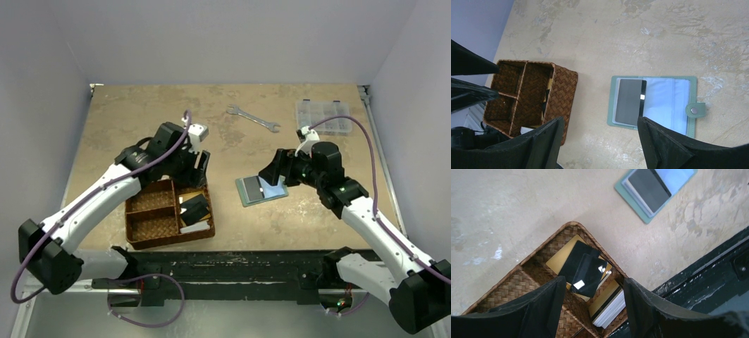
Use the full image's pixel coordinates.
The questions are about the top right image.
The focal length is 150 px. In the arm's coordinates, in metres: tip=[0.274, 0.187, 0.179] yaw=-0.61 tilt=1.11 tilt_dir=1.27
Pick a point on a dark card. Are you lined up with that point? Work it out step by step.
Dark card: pixel (630, 102)
Spot straight below the gripper: (646, 127)
Gap right in the image: about -0.026 m
Gap up in the image: about 0.050 m
Image right, in the arm's axes = (cos(yaw), sin(yaw)) = (cos(-0.61), sin(-0.61)) = (0.820, -0.573)
Image up, in the arm's axes = (-sin(yaw), cos(yaw)) = (0.573, 0.820)
Move = gap right * image right + gap up * image up = -0.026 * (0.820, -0.573) + 0.050 * (0.573, 0.820) = (0.007, 0.056) m
Goal = tip + move = (0.274, 0.187) + (0.007, 0.056) = (0.281, 0.243) m
Length of the move = sqrt(0.007^2 + 0.056^2) = 0.056 m
Lined up (within 0.02 m)? 0.056 >= 0.02, so no
